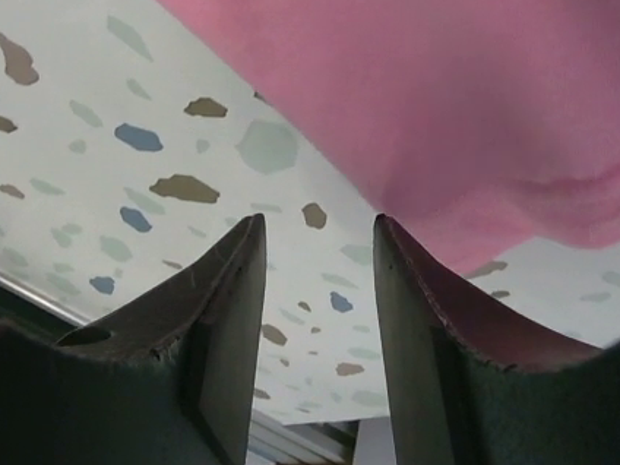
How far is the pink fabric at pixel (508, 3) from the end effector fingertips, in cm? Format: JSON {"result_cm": 7.1}
